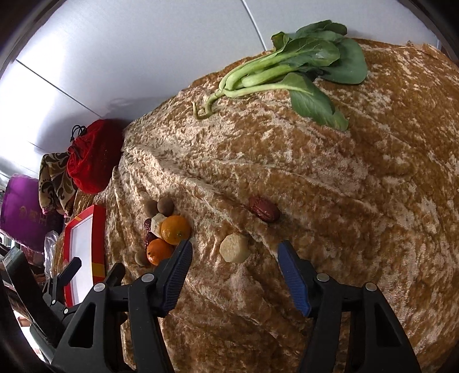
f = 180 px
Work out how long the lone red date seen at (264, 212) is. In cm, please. Estimated 3.4 cm.
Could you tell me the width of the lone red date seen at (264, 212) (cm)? Probably around 1.9 cm.
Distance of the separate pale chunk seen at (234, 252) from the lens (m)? Its depth is about 0.150 m.
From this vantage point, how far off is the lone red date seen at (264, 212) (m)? Roughly 0.153 m.
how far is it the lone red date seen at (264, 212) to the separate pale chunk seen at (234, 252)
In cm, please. They're about 4.4 cm apart.
